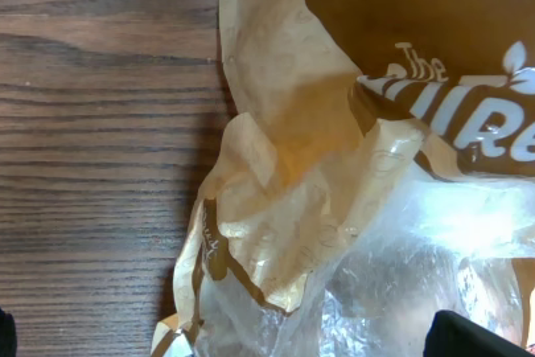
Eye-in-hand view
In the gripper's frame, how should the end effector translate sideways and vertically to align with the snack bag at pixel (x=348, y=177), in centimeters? Right 2.7 cm; up 3.5 cm.
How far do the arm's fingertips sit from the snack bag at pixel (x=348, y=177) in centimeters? ~4.4 cm.
